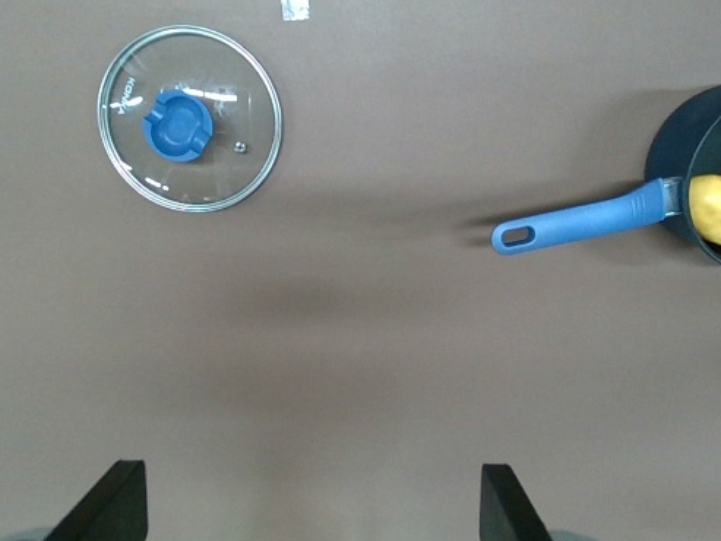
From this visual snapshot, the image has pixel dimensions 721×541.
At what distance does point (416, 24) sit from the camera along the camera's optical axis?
51.1 centimetres

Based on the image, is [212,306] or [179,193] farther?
[212,306]

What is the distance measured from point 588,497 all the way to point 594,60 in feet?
1.61

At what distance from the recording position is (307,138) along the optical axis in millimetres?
539

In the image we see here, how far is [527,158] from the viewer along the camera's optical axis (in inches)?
21.70

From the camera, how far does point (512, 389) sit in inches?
24.77

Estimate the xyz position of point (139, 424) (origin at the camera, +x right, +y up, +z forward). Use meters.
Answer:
(-0.247, -0.172, 0.630)

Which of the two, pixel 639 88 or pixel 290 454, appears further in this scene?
pixel 290 454

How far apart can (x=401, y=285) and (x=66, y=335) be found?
358mm

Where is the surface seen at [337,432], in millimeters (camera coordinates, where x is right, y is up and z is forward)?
(-26, -181, 640)

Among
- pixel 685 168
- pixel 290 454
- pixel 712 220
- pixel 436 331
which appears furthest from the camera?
pixel 290 454

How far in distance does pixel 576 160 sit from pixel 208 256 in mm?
378

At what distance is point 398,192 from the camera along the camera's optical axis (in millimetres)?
558

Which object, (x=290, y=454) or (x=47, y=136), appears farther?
(x=290, y=454)

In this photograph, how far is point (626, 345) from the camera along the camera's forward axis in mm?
617

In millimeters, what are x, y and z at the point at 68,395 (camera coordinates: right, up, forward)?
(-321, -137, 617)

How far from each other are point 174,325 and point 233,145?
0.20m

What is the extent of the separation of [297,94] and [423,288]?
231 millimetres

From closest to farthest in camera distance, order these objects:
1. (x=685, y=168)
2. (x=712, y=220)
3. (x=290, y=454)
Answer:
(x=685, y=168)
(x=712, y=220)
(x=290, y=454)

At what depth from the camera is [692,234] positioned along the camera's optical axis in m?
0.50

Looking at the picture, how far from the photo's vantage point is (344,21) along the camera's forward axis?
50.8 centimetres

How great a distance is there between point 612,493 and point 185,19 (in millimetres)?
692

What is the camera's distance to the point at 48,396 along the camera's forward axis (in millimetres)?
617
